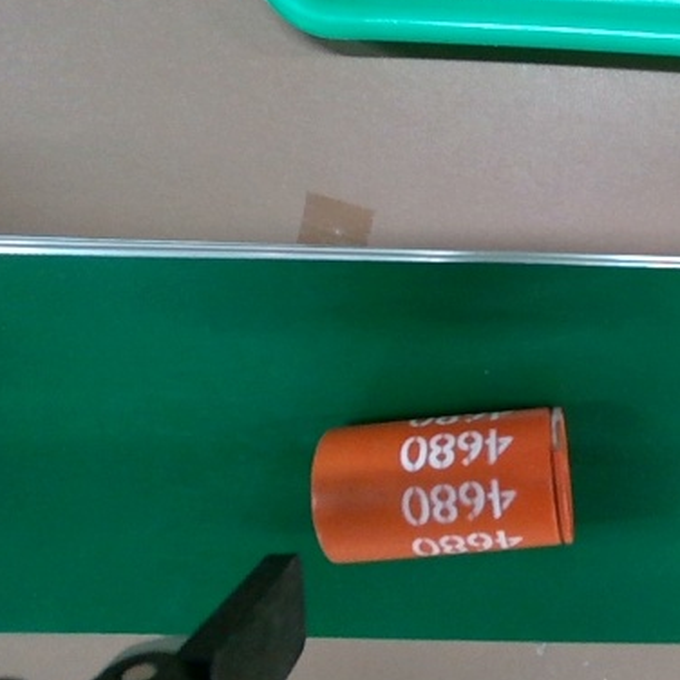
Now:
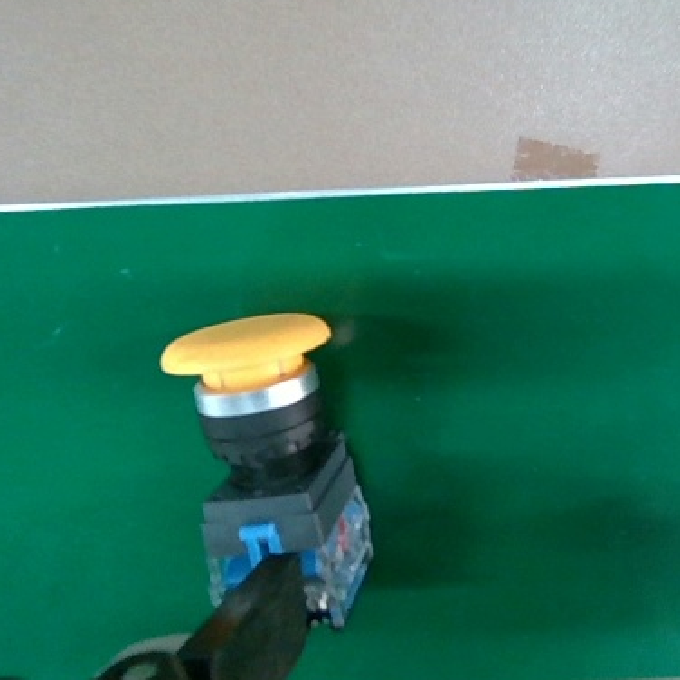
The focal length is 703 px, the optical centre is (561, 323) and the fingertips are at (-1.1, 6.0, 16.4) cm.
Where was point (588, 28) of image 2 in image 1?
[363, 107]
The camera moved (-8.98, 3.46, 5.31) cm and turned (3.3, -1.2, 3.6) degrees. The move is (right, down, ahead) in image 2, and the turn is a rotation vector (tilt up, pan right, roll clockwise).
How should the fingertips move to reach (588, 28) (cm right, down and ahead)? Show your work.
Match in image 1: (363, 107)
Lens distortion: small
Corrected for the turn = (363, 107) rotated by (-3.3, 1.2, -3.6) degrees = (370, 164)
Shift in x = 370 - 588 = -218 px
Pixels from centre = 370 - 561 = -191 px
Depth = (focal length * move right - pixels from centre * move ahead) / shift = (703 * (-8.98) - (-191) * 5.31) / (-218) = (-6312.94 - (-1014.21)) / (-218) = -5298.73 / (-218) = 24.3 cm
Right of the camera = (x - centre x) * depth / focal length = (588 - 561) * 24.3 / 703 = 0.9 cm
Down from the camera = (y - centre y) * depth / focal length = (28 - 323) * 24.3 / 703 = -10.2 cm
From the fingertips = (right, down, depth) - fingertips = (0.9, -10.2, 24.3) - (-1.1, 6.0, 16.4) = (2.0, -16.2, 7.9) cm
Between the fingers? no
